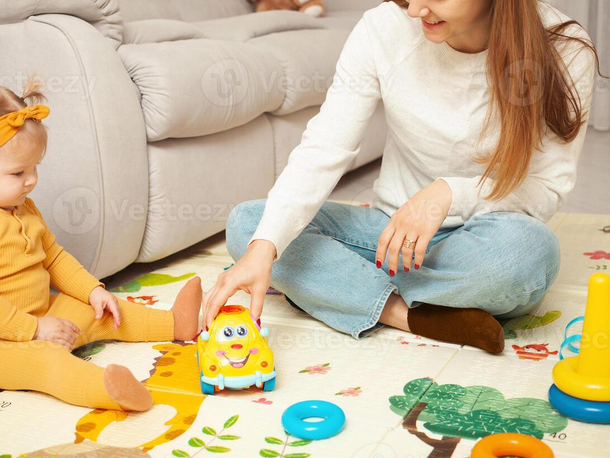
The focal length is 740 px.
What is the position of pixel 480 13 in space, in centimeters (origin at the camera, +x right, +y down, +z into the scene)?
(22, -28, 97)

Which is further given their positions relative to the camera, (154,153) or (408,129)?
(154,153)

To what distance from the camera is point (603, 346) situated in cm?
82

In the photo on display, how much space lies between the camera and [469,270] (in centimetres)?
101

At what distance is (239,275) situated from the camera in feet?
3.02

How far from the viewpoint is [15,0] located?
46.4 inches

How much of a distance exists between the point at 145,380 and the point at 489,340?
462 millimetres

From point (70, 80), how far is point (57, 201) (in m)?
0.20

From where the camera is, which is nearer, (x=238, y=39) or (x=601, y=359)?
(x=601, y=359)

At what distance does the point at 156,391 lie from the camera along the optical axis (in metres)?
0.93

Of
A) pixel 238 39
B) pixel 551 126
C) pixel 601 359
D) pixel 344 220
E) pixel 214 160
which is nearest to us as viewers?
pixel 601 359

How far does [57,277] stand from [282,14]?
1269 mm

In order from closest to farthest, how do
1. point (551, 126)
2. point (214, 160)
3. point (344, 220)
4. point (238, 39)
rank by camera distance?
point (551, 126) → point (344, 220) → point (214, 160) → point (238, 39)

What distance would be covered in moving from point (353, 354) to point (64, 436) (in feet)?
1.33

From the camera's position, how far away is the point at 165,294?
4.21 feet

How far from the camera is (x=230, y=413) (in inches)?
34.5

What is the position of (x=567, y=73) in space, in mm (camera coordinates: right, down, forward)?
(345, -204, 999)

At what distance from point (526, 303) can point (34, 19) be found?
89 cm

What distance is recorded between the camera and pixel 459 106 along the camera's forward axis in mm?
1056

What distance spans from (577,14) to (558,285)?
1890mm

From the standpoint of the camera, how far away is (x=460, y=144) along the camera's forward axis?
3.49 ft

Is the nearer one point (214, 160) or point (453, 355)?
point (453, 355)

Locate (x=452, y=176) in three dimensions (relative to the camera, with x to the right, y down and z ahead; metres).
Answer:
(0.21, -0.08, 1.10)
